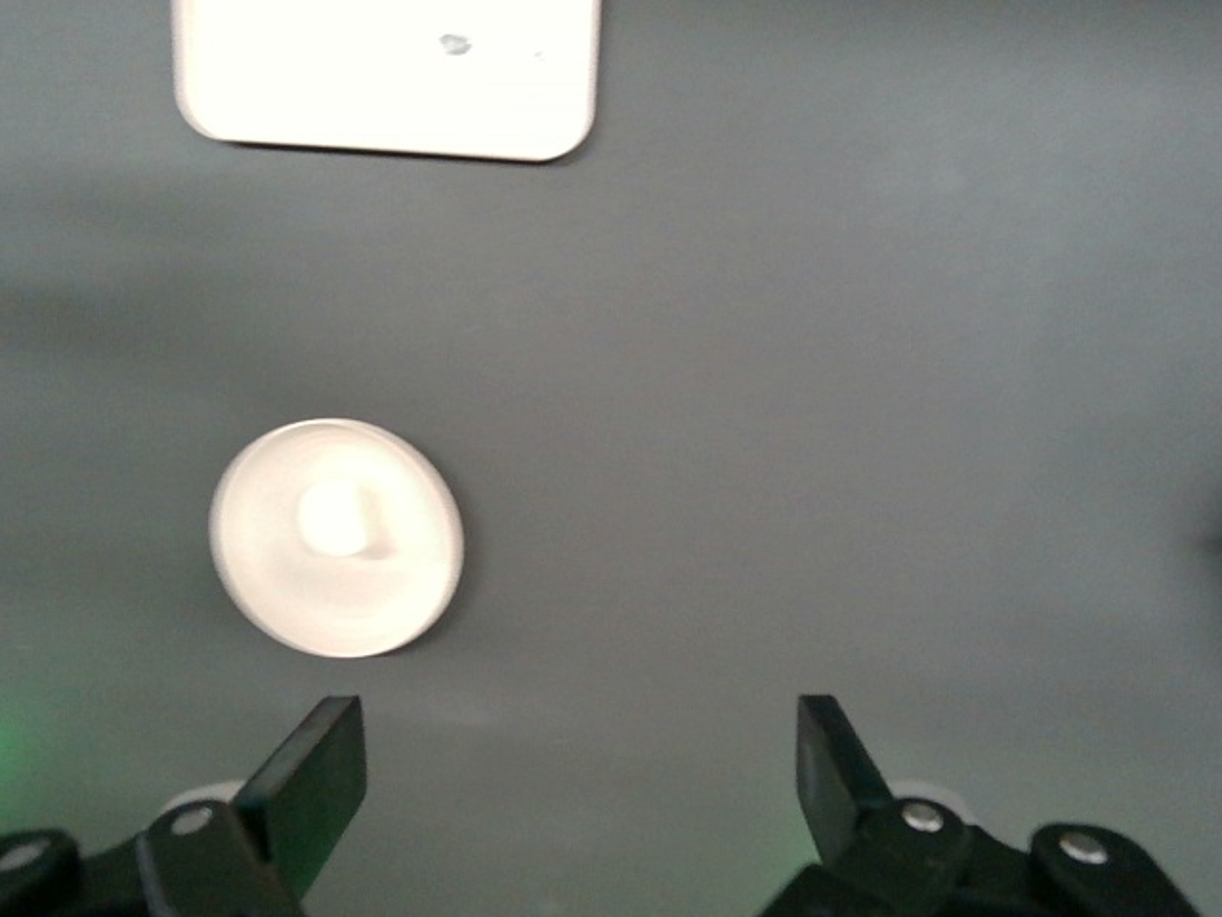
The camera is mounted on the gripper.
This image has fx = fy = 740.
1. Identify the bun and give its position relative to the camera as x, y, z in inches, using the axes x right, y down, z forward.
(-8.5, 1.6, 22.7)
